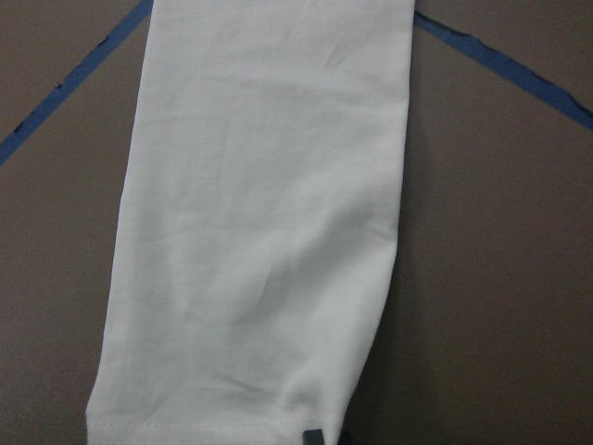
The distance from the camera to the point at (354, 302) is seventeen centimetres.
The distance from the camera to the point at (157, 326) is eighteen centimetres.
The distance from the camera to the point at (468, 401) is sixteen centimetres.
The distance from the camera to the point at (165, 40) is twenty-two centimetres.
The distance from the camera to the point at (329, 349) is sixteen centimetres.
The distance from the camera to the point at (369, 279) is seventeen centimetres.
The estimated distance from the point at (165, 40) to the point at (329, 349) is seventeen centimetres.
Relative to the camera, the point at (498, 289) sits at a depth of seventeen centimetres.
